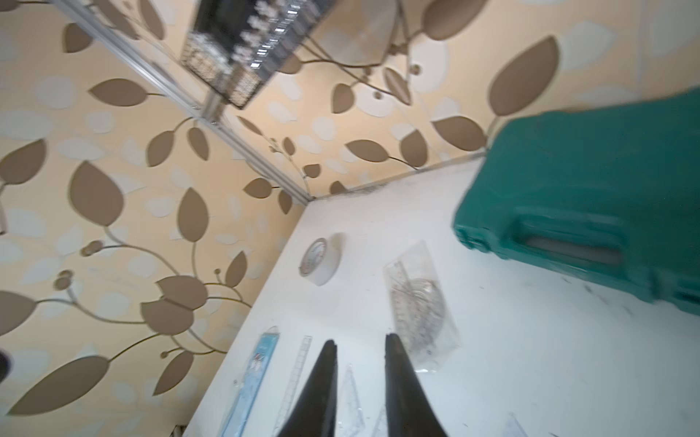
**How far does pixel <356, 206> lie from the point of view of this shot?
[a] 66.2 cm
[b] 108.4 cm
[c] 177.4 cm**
a

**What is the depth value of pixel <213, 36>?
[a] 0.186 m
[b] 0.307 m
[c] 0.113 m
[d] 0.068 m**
b

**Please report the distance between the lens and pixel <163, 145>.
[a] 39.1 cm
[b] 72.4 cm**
b

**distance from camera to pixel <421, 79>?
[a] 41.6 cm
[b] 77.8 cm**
a

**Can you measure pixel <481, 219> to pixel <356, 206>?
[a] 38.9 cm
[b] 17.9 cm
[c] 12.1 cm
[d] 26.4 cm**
a

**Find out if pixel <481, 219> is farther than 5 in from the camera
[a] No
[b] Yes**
b

